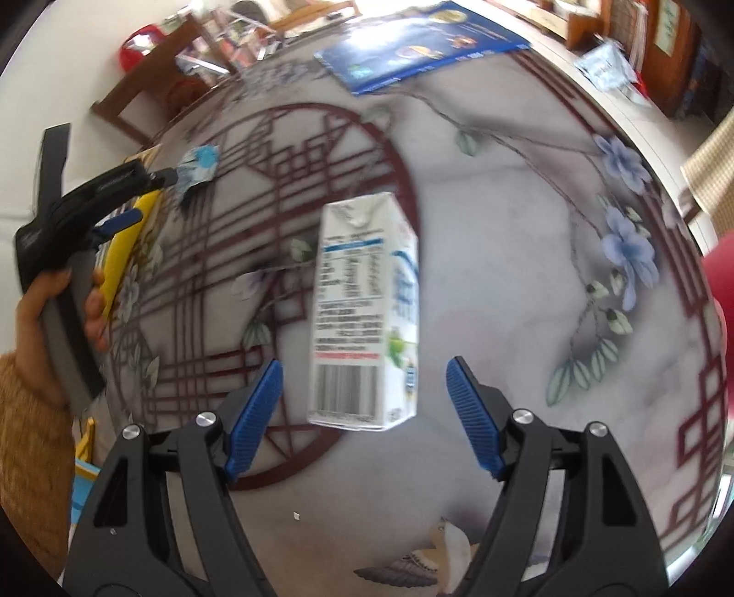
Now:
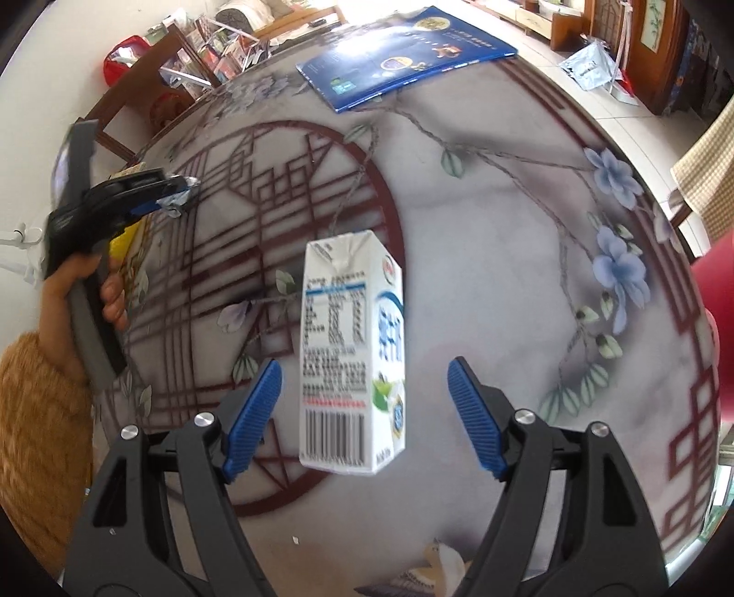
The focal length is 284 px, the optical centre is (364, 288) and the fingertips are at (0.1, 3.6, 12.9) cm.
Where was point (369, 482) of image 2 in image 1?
[376, 453]
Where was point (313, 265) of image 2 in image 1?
[331, 224]
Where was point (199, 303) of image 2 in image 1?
[213, 273]
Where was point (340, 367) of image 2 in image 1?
[355, 318]
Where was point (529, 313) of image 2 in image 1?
[540, 285]
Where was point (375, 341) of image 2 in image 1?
[390, 294]
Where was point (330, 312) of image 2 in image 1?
[347, 267]
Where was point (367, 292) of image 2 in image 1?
[384, 246]
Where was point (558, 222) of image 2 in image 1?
[568, 200]
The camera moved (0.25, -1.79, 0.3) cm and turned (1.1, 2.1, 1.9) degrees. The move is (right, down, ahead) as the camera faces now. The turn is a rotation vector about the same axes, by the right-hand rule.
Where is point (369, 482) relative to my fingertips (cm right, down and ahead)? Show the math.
Same point in image 1: (376, 453)
Lens distortion: too large to triangulate
Depth ≈ 14.4 cm
Right of the camera ≈ 0.3 cm
Down from the camera ≈ 11.9 cm
From the fingertips = (right, down, depth) - fingertips = (0.3, 11.9, 14.4) - (0.1, 3.6, 12.9) = (0.2, 8.3, 1.5) cm
Would closing now pinch that exact spot? no
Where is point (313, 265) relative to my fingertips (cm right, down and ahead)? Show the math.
Same point in image 1: (331, 224)
Lens distortion: small
With the camera's turn undone = (331, 224) rotated by (-1.1, -2.1, -1.9) degrees = (319, 231)
Parallax in y = 231 - 265 = -34 px
Pixels from centre = 231 - 288 = -57 px
Depth = (focal length * move down - pixels from centre * move ahead) / parallax = (284 * (-1.79) - (-57) * 0.3) / (-34) = (-508.36 - (-17.1)) / (-34) = -491.26 / (-34) = 14.4 cm
Right of the camera = (x - centre x) * depth / focal length = (313 - 364) * 14.4 / 284 = -2.6 cm
Down from the camera = (y - centre y) * depth / focal length = (265 - 288) * 14.4 / 284 = -1.2 cm
From the fingertips = (right, down, depth) - fingertips = (-2.6, -1.2, 14.4) - (0.1, 3.6, 12.9) = (-2.7, -4.8, 1.5) cm
Would closing now pinch that exact spot? no
